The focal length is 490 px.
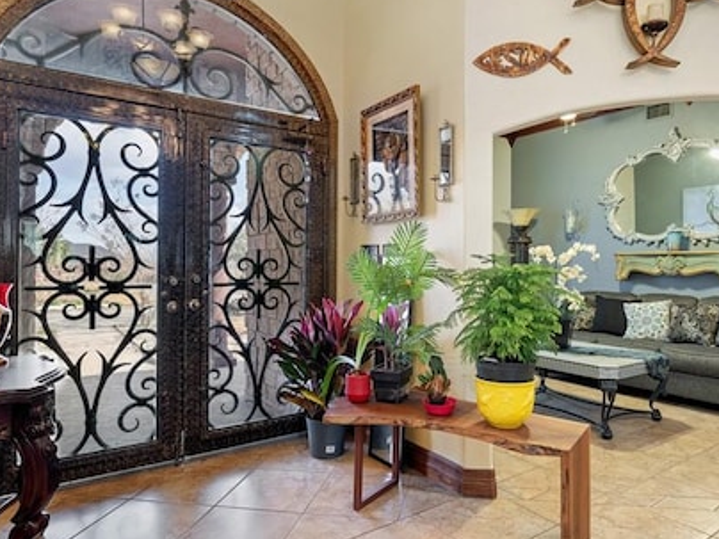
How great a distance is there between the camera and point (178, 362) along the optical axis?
320cm

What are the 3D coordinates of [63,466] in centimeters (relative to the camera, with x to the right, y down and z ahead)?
(-165, 111, 291)

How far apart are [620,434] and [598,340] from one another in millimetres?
1534

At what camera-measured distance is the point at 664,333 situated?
4.60 metres

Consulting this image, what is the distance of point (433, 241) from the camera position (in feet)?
9.51

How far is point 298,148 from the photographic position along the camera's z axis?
3622mm

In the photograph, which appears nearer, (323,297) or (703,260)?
(323,297)

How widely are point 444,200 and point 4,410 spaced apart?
2.17 metres

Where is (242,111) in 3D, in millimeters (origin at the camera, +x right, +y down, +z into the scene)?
(-768, -1071, 3374)

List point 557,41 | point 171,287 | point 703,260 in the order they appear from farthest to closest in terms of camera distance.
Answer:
1. point 703,260
2. point 171,287
3. point 557,41

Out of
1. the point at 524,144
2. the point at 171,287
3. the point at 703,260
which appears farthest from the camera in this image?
the point at 524,144

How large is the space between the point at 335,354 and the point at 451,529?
1254 millimetres

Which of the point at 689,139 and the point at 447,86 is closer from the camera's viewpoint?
the point at 447,86

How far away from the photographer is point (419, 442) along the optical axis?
297 centimetres

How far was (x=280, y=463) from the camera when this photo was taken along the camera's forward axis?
10.4 feet

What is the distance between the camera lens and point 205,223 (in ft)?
10.7

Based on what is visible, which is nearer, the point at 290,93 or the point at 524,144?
the point at 290,93

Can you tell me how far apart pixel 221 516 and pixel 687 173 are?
5538 millimetres

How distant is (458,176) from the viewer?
107 inches

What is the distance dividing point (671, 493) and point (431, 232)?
2.02 m

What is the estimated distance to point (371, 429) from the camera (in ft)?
10.8

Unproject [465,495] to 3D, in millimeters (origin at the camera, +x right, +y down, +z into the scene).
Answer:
(593, 1244, 2624)

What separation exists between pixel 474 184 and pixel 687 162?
3935 mm
